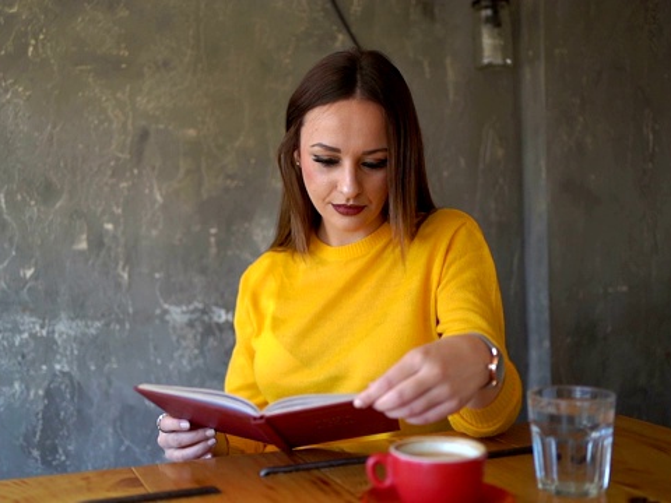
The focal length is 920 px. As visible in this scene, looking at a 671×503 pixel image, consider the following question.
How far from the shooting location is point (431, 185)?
2968 millimetres

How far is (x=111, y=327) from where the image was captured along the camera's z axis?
2681 millimetres

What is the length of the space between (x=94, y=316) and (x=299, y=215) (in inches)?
40.1

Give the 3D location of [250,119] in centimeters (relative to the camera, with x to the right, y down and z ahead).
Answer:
(-26, -40, 278)

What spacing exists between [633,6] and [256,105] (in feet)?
4.19

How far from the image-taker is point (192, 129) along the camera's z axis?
2.73 meters

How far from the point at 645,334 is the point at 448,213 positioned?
5.04ft

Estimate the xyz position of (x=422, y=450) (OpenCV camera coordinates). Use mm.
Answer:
(98, 223, 1034)

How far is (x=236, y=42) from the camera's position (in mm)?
2765

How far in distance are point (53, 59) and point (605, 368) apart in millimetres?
1968

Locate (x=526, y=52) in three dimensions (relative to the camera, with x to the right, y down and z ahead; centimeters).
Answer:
(62, -64, 299)

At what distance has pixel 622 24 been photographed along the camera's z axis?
3004 millimetres

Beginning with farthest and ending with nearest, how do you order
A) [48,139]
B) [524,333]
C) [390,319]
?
[524,333]
[48,139]
[390,319]

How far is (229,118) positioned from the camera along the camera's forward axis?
2762 mm

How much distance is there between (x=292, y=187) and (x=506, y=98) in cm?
135

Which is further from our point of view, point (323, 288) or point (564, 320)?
point (564, 320)

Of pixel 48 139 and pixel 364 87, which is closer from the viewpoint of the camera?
pixel 364 87

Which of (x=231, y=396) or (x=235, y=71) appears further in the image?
(x=235, y=71)

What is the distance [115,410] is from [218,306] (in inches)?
16.9

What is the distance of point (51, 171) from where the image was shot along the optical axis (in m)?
2.60

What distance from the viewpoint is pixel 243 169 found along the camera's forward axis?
2.79m

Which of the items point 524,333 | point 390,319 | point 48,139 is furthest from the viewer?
point 524,333

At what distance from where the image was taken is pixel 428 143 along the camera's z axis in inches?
117
